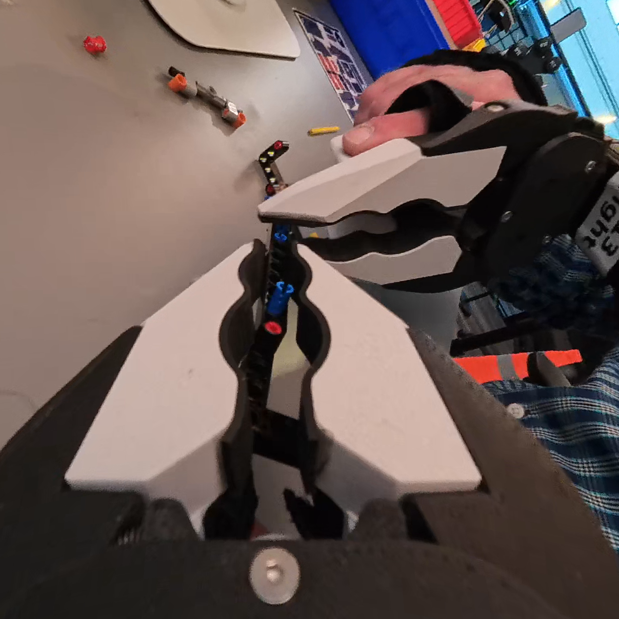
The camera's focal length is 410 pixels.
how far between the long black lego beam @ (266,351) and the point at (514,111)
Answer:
The vector from the long black lego beam @ (266,351) to the point at (514,111) has a length of 132 millimetres.
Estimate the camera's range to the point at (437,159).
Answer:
Seen from the camera, the point at (437,159) lies at a depth of 161 millimetres.
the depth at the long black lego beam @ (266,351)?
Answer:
The estimated depth of the long black lego beam @ (266,351) from the camera is 120 millimetres.
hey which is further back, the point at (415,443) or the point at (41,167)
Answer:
Of the point at (415,443) and the point at (41,167), the one with the larger depth is the point at (41,167).
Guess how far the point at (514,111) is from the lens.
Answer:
The point at (514,111) sits 160 millimetres from the camera.
